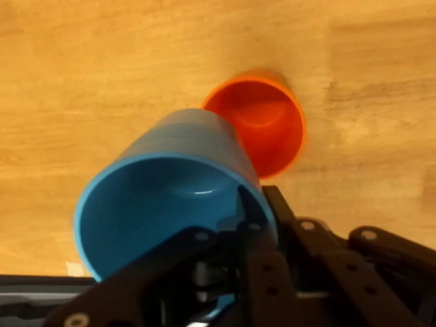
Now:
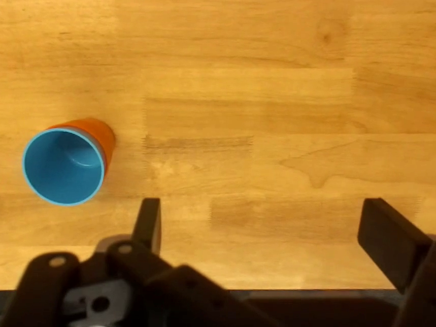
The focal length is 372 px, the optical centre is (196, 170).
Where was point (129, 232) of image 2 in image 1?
[302, 214]
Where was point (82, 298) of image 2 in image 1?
on the gripper
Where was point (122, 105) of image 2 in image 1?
[296, 44]
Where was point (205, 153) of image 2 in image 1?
[423, 101]
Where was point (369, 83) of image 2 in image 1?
out of view
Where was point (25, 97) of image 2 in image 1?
[167, 49]
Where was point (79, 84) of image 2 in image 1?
[237, 20]
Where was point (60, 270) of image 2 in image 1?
on the gripper
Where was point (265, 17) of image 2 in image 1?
out of view
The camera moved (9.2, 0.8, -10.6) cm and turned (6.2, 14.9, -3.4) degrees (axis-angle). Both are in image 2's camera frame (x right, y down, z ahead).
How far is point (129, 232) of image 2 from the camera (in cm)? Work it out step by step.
In image 1: (302, 214)
Lens distortion: small
Corrected for the turn = (302, 214) rotated by (-6.2, -14.9, 3.4) degrees = (200, 257)
Parallax in x = 200 - 129 = 71 px
Pixels from centre = 200 - 196 = 4 px
Depth = (focal length · move right - pixels from centre · move ahead) / parallax = (372 · 9.2 - 4 · (-10.6)) / 71 = (3422.4 - (-42.4)) / 71 = 3464.8 / 71 = 48.8 cm
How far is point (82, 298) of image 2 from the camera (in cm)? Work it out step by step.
In image 1: it moves with the camera, so can't triangulate
Estimated depth ≈ 10.8 cm
